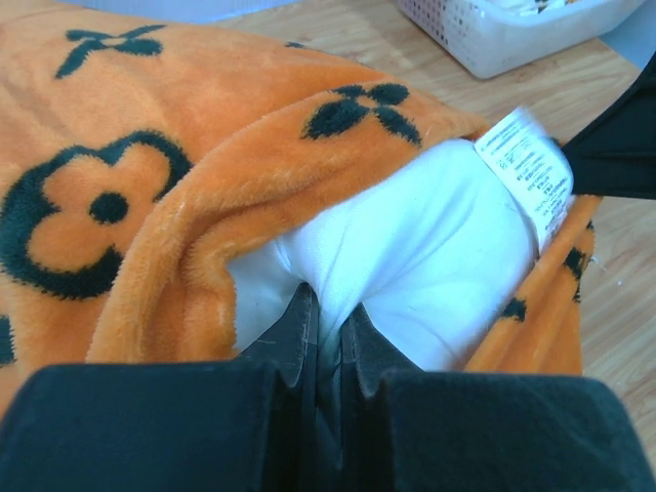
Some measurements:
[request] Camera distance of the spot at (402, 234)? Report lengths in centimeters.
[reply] 13.9 centimeters
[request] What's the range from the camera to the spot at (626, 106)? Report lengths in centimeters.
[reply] 21.8 centimeters
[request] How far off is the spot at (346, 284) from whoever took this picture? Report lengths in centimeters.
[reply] 12.1 centimeters
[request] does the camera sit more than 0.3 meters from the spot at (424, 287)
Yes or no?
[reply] no
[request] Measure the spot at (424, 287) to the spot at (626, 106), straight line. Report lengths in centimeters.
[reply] 16.9 centimeters
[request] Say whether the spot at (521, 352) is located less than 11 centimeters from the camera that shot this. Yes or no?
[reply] no
